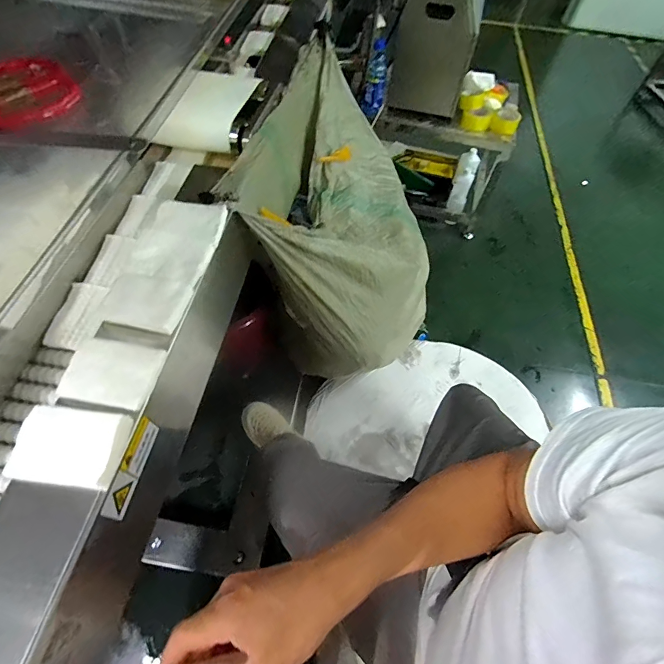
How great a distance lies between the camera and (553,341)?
1.65 m

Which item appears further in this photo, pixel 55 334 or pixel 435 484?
pixel 55 334

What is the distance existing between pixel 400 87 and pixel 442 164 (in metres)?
0.60

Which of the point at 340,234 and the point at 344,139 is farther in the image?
the point at 344,139

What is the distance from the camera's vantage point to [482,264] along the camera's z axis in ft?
6.04

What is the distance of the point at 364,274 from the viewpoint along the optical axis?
0.89 m

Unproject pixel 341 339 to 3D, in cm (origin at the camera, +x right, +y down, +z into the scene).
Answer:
(2.6, 2.0, 102.8)

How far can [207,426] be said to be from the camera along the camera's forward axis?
1265 mm

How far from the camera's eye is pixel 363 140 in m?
1.15

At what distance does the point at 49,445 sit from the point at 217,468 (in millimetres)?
929

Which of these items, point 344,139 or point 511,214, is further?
point 511,214

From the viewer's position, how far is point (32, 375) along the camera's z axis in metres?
0.52

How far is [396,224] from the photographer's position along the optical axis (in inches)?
44.36

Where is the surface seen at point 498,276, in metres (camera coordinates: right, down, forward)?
(0.785, -0.260, 1.805)

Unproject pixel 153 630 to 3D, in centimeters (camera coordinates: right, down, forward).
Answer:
(-51.5, 86.2, 110.8)

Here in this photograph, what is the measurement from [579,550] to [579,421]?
0.448ft

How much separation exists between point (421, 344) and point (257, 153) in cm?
108.0

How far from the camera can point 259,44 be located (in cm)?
100.9

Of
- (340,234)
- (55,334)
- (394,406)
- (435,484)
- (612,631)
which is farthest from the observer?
(394,406)

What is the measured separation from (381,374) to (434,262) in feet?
2.54

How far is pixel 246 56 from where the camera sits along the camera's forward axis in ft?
3.27

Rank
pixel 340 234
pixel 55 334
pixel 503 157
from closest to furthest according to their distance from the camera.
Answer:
pixel 55 334
pixel 340 234
pixel 503 157

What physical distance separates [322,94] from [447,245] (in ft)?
3.53
